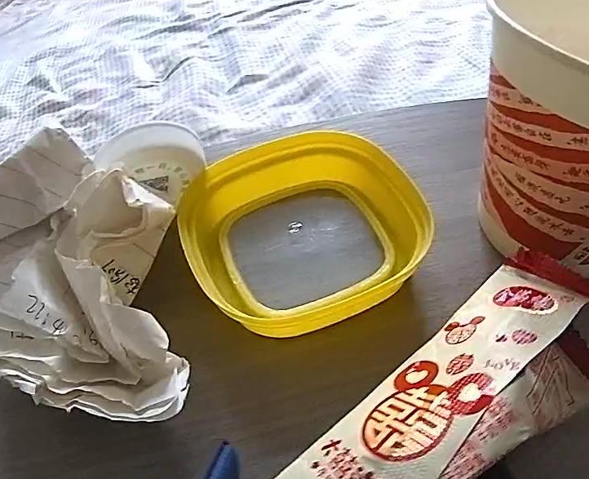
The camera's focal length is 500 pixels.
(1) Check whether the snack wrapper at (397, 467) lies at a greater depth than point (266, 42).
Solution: no
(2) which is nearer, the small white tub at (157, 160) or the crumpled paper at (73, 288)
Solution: the crumpled paper
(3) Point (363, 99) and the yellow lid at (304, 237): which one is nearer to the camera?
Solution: the yellow lid at (304, 237)
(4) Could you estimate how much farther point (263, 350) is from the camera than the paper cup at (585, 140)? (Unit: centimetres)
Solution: 3.8 centimetres
